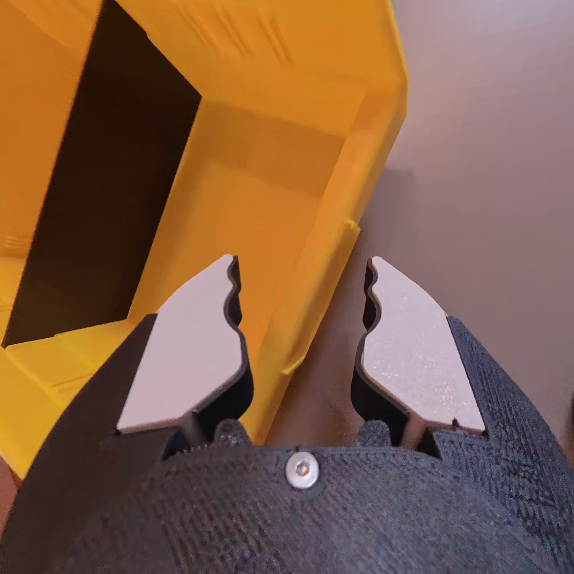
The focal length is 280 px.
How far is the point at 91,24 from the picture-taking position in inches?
6.93

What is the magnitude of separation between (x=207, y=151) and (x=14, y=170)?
16.5 centimetres

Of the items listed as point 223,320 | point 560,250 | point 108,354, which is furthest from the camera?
point 108,354

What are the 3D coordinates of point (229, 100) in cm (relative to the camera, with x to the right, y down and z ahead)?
(-3.8, -12.7, 18.9)

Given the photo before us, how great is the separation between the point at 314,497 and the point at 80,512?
4.0 centimetres

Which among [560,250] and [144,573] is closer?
[144,573]

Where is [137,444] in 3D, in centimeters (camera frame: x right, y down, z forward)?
(-3.0, 3.2, 6.0)

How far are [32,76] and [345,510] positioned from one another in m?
0.331

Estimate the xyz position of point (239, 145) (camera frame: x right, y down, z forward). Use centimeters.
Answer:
(-3.2, -9.9, 19.5)

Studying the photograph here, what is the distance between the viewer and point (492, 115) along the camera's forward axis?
13.9cm

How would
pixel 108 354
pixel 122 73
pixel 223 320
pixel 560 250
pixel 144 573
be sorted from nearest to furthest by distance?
pixel 144 573
pixel 223 320
pixel 560 250
pixel 122 73
pixel 108 354

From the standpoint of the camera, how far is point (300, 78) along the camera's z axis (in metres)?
0.135

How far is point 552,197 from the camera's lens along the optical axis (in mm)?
130

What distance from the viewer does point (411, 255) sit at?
0.157m

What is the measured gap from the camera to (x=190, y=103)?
7.80 inches

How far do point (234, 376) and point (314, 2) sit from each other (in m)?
0.124

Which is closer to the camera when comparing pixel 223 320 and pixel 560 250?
pixel 223 320

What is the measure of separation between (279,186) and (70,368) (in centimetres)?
16.9

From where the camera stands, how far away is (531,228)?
134mm

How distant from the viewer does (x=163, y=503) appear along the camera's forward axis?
0.158 ft

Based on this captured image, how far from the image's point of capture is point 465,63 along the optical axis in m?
0.144

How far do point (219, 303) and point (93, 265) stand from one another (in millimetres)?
143
